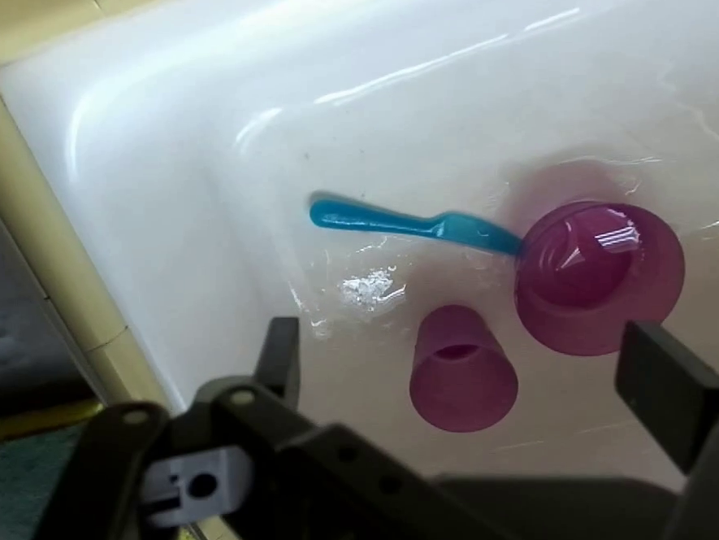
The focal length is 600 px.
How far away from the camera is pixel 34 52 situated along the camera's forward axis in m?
0.26

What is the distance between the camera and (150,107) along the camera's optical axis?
0.33m

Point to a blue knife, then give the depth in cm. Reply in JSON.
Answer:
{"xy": [413, 221], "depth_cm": 46.2}

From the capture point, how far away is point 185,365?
363 mm

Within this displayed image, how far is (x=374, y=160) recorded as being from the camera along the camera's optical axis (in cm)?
44.2

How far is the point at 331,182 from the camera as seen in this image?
0.45 meters

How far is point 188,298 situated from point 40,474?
5.52 inches

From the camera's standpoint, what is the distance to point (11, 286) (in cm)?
24.6

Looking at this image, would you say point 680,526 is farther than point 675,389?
No

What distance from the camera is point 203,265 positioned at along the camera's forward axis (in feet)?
1.31

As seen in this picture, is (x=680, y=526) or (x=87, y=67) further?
(x=87, y=67)

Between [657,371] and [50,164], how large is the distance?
28.5 cm

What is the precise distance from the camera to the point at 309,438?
94 mm

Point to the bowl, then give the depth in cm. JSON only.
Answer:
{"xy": [599, 282], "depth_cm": 47.8}

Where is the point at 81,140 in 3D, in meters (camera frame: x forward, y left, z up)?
(0.301, 0.142, 0.066)

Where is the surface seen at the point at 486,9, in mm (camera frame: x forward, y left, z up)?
(395, -83, 171)

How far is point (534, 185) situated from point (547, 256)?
0.195ft

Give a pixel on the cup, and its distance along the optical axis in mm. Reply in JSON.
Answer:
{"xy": [464, 379], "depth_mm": 459}

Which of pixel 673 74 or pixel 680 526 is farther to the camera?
pixel 673 74

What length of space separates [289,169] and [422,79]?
0.378 feet
